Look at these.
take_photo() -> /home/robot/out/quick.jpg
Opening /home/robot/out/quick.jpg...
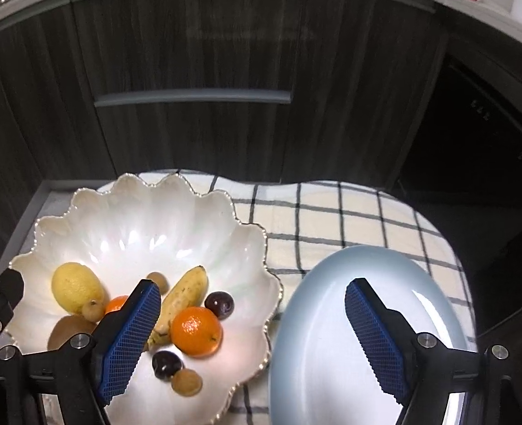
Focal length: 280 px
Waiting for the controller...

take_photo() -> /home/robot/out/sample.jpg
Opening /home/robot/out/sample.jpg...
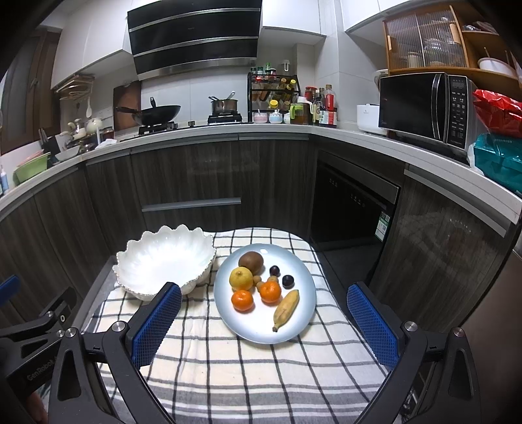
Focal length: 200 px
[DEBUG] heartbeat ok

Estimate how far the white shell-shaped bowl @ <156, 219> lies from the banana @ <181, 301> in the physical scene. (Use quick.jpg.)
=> Close to 119mm.
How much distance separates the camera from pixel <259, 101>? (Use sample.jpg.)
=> Close to 1280mm.
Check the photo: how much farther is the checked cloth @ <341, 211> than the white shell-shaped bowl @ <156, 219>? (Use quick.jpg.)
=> That's about 58mm.
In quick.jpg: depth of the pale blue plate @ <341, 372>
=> Around 249mm.
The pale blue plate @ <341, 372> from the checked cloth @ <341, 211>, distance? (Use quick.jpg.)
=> Just about 221mm.
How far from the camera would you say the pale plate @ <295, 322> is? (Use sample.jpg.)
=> Estimated at 369mm.
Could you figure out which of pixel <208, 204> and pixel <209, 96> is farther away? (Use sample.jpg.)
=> The farther one is pixel <209, 96>.
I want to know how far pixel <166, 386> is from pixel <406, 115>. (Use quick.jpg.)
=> They're about 900mm apart.
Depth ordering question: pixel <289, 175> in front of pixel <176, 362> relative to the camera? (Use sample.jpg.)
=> No
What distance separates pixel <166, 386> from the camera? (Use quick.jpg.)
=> Close to 225mm.
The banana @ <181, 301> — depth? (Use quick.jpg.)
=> Depth: 261mm.
